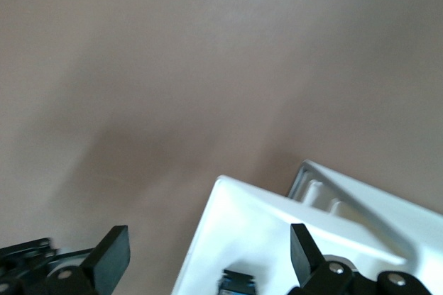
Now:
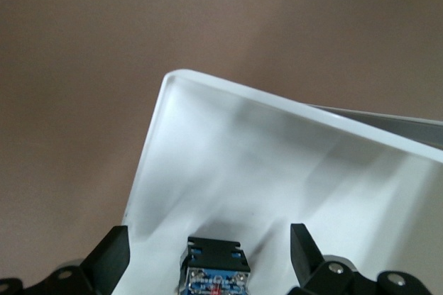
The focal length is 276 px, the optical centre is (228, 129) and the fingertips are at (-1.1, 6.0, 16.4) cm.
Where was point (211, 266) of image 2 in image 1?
[236, 290]
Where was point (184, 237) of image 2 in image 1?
[220, 270]
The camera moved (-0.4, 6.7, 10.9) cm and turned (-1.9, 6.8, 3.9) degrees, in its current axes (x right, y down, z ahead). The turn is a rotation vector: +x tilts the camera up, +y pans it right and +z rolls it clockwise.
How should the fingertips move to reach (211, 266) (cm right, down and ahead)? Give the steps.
Same point in image 1: (236, 290)
Lens distortion: small, but the shift is too small to rely on once the turn is undone
Depth ~ 14.1 cm
Right of the camera = (x - centre x) * depth / focal length = (211 - 228) * 14.1 / 276 = -0.9 cm
Down from the camera = (y - centre y) * depth / focal length = (266 - 129) * 14.1 / 276 = 7.0 cm
Offset = (right, down, depth) - fingertips = (-0.9, 7.0, 14.1) - (-1.1, 6.0, 16.4) = (0.2, 1.0, -2.3) cm
Would the fingertips close on that exact spot? yes
